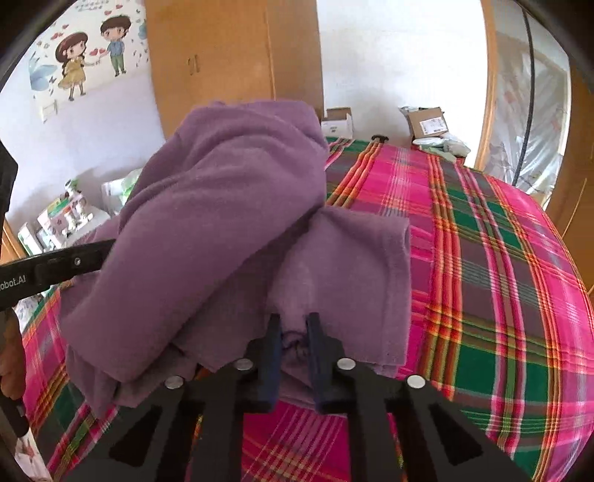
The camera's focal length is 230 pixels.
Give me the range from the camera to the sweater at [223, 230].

About 0.11 m.

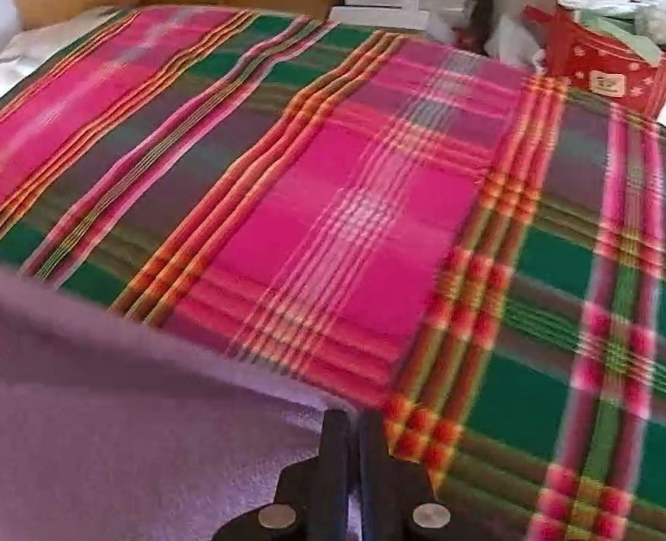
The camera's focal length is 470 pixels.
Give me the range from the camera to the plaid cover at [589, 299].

About 0.19 m.

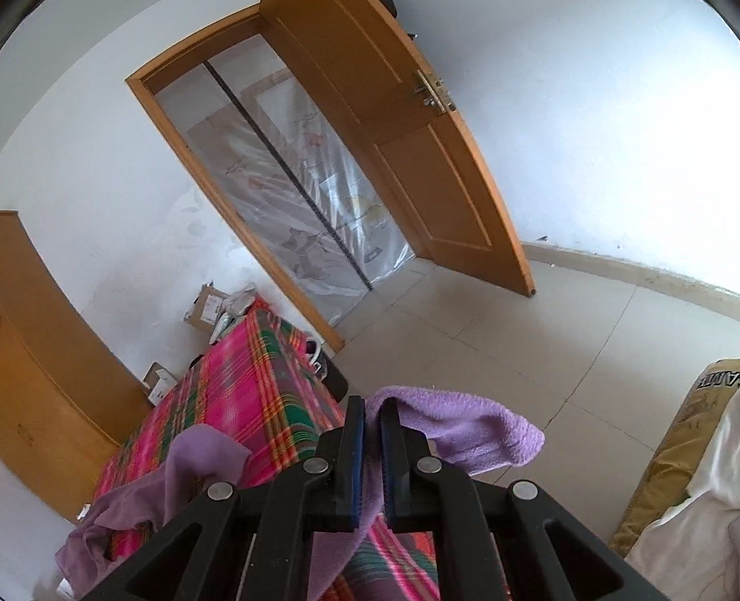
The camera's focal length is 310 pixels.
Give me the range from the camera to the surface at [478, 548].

About 0.04 m.

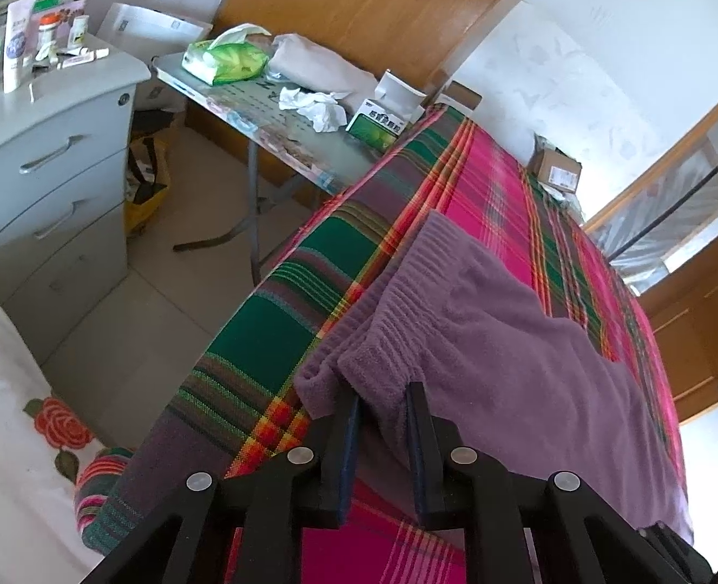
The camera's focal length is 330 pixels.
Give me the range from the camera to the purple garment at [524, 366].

About 0.17 m.

